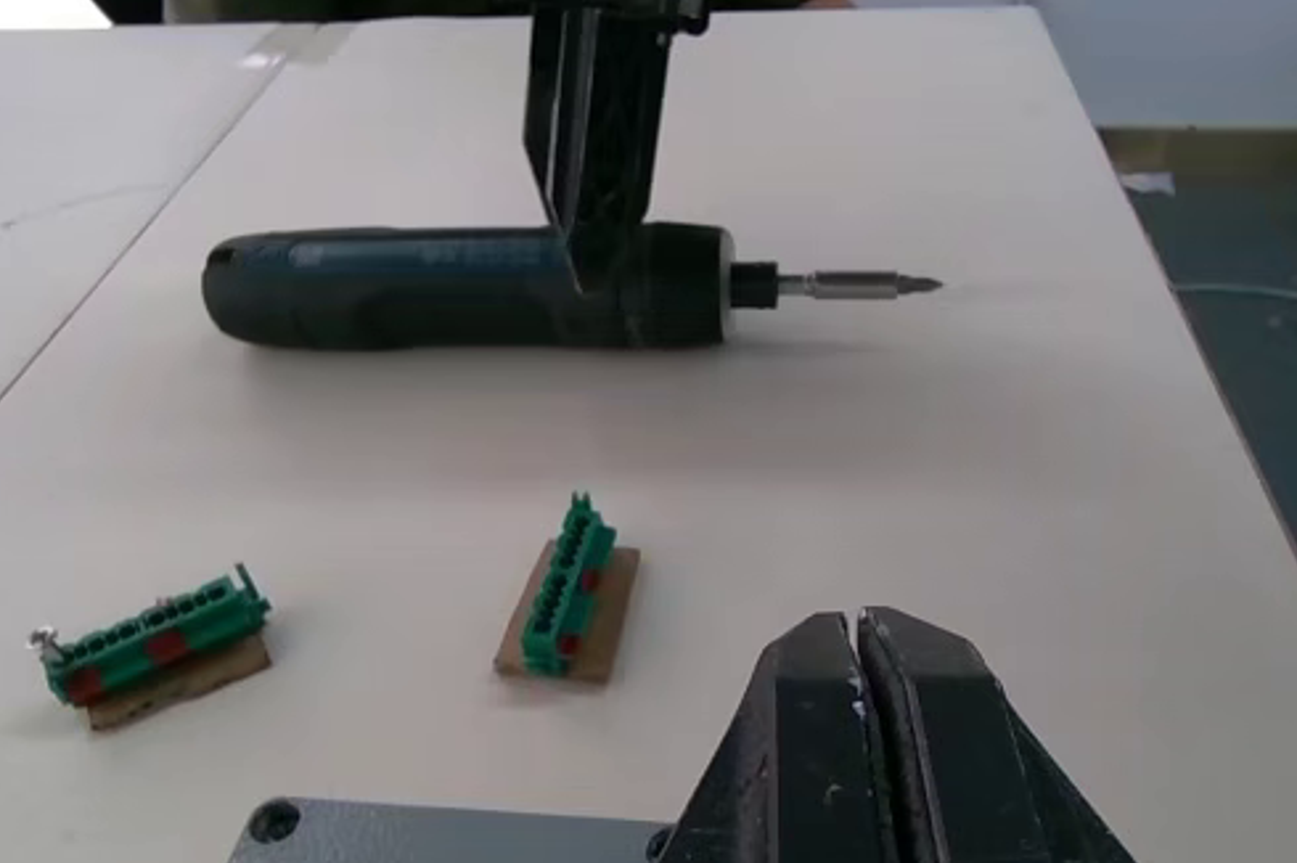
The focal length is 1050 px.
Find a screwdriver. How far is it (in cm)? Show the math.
Location: (332, 287)
Edge pixels: (202, 288), (938, 282)
Size in pixels = sqrt((938 - 202)^2 + (288 - 282)^2) = 736 px
True size ≈ 22.1 cm
Distance = focal length * true size / size in pixels = 1050 * 22.1 / 736 = 31.5 cm
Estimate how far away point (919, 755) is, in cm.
6.8
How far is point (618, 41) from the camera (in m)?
0.208
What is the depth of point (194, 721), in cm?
22.0
